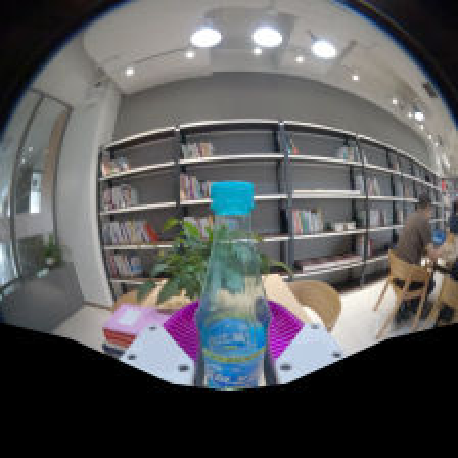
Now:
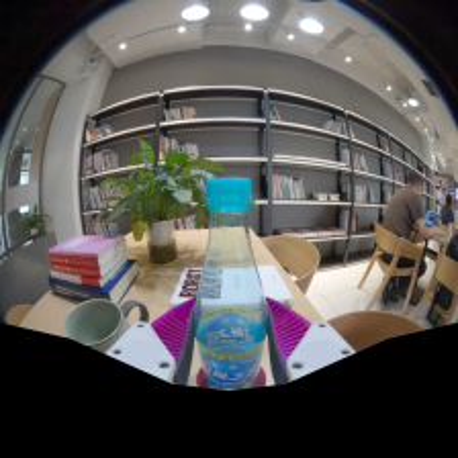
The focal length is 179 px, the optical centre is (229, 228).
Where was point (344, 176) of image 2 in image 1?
[359, 203]
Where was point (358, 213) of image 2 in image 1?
[373, 237]
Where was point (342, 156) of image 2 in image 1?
[356, 183]
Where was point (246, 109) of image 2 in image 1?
[263, 143]
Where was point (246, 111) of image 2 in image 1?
[263, 146]
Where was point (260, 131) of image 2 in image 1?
[278, 165]
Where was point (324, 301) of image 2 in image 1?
[342, 327]
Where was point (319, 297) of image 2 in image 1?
[338, 324]
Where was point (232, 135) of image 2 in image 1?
[250, 171]
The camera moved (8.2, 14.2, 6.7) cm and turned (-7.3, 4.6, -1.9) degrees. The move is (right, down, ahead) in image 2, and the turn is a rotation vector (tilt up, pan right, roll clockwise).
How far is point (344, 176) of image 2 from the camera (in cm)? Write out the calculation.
In image 1: (359, 203)
Lens distortion: too large to triangulate
Depth ≈ 193.6 cm
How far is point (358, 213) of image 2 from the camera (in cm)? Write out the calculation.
In image 1: (373, 237)
Lens distortion: too large to triangulate
Depth ≈ 207.1 cm
